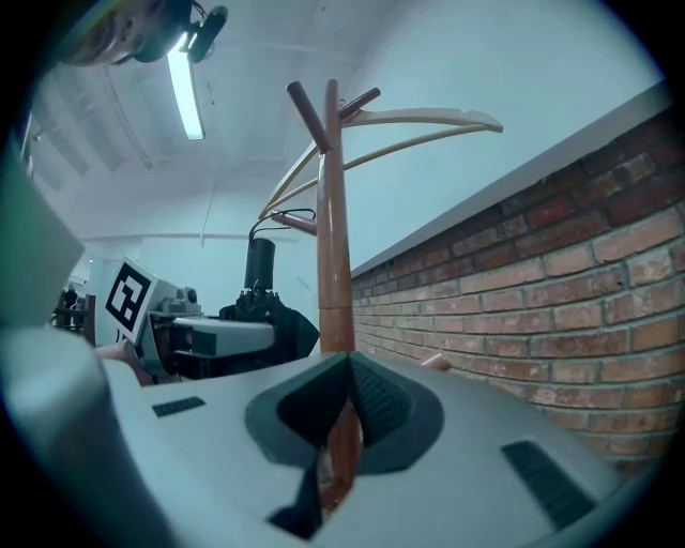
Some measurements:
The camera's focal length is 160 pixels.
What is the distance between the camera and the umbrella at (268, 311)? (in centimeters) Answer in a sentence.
The z-distance from the camera to the umbrella at (268, 311) is 14.4 centimeters.
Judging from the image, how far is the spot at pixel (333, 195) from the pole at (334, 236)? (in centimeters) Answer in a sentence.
The spot at pixel (333, 195) and the pole at (334, 236) sit about 4.9 centimeters from each other.
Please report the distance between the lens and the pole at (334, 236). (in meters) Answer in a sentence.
In this image, the depth of the pole at (334, 236) is roughly 0.154 meters.
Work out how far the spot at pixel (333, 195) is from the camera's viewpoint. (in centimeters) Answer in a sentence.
From the viewpoint of this photo, the spot at pixel (333, 195) is 16.4 centimeters away.
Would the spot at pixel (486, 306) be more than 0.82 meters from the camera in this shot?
Nope.
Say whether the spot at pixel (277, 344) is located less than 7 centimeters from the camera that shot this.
Nope.
